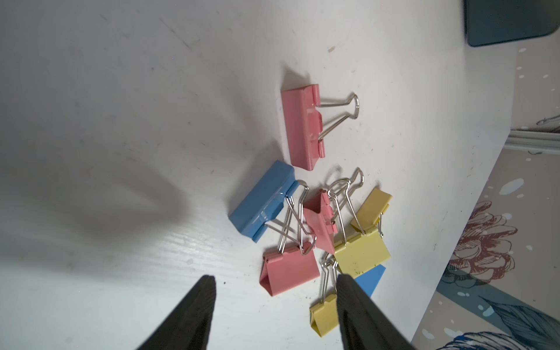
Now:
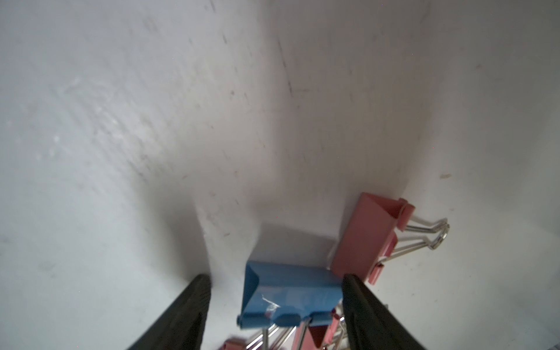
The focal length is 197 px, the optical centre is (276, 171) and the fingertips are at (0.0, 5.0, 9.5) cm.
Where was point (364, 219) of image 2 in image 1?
[291, 111]
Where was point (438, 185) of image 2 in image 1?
[331, 58]
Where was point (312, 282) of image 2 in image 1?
[278, 181]
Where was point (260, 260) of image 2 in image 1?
[249, 190]
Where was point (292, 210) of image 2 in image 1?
[246, 131]
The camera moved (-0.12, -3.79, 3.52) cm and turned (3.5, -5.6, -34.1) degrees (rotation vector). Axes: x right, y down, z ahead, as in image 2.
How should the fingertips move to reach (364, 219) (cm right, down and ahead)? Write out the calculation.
Same point in image 1: (291, 111)
Lens distortion: small, but non-square pixels can throw off triangulation
Estimated depth ≈ 9.7 cm
Right of the camera ≈ 4.3 cm
Down from the camera ≈ 2.2 cm
From the fingertips = (right, down, depth) - fingertips = (4.3, 2.2, 9.7) - (0.0, 5.0, 9.5) = (4.3, -2.8, 0.2) cm
If I closed now, would that point be between the fingertips? no
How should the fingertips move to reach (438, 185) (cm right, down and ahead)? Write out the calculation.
Same point in image 1: (331, 58)
Lens distortion: small, but non-square pixels can throw off triangulation
Estimated depth ≈ 11.0 cm
Right of the camera = (x - centre x) × depth / focal length = (438 - 276) × 11.0 / 197 = 9.0 cm
Down from the camera = (y - centre y) × depth / focal length = (185 - 171) × 11.0 / 197 = 0.8 cm
From the fingertips = (right, down, depth) - fingertips = (9.0, 0.8, 11.0) - (0.0, 5.0, 9.5) = (9.0, -4.2, 1.5) cm
If I closed now, would that point be between the fingertips? no
